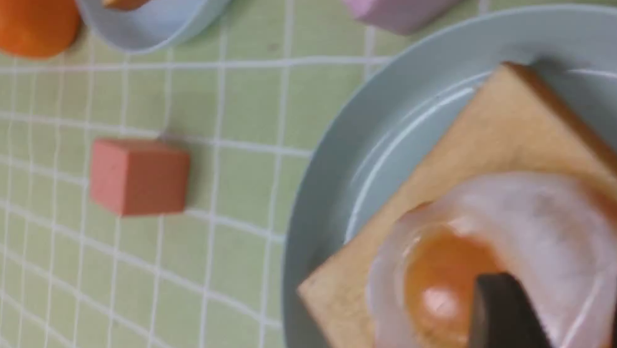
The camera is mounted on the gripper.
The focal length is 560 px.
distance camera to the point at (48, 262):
44 centimetres
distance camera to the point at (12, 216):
49 centimetres
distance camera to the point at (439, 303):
17 centimetres
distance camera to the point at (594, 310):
14 centimetres
